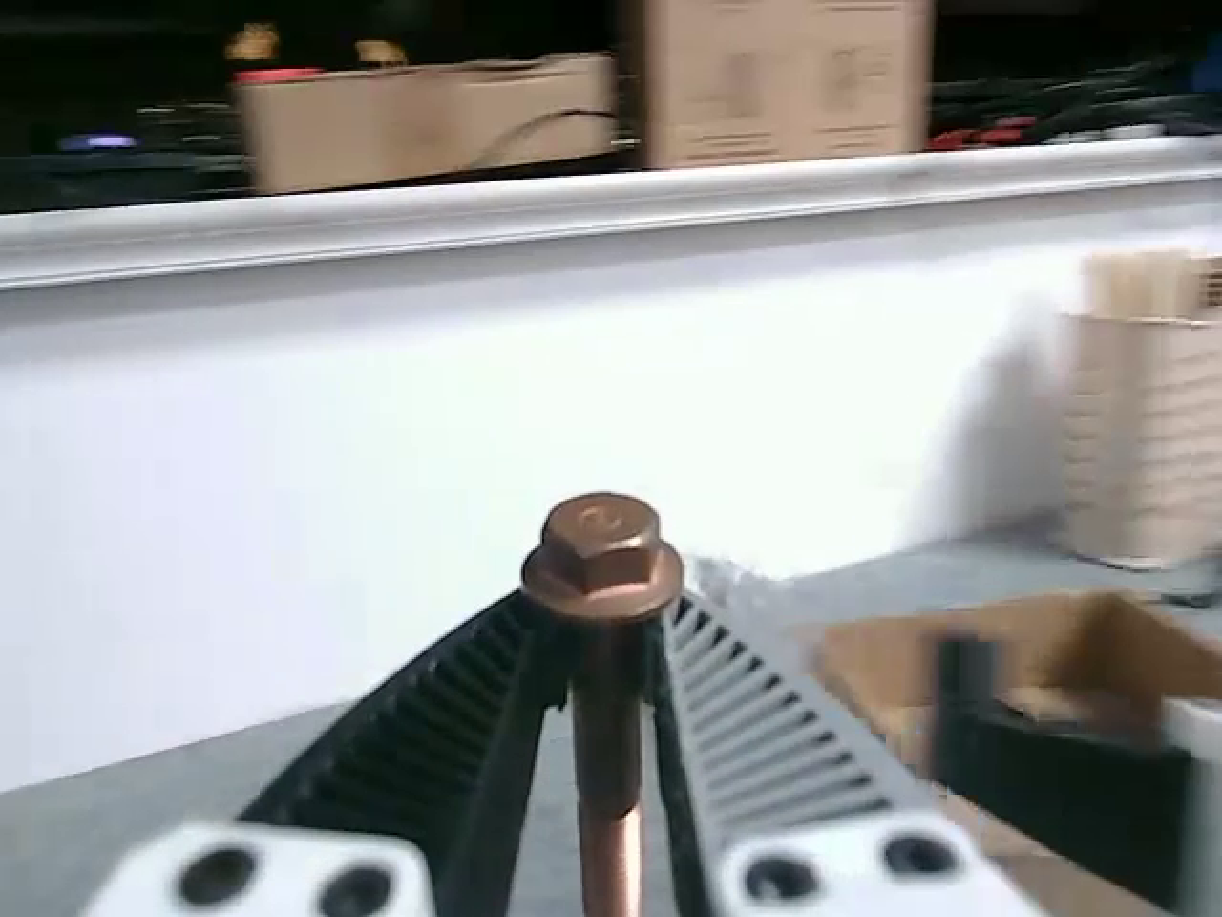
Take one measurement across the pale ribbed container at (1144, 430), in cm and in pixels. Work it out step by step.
Actual size ≈ 21.4 cm
Opposite edges: (1140, 253), (1140, 568)
Size in the image = 568 − 253 = 315 px
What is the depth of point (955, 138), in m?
0.66
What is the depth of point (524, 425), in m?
0.49
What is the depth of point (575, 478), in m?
0.51
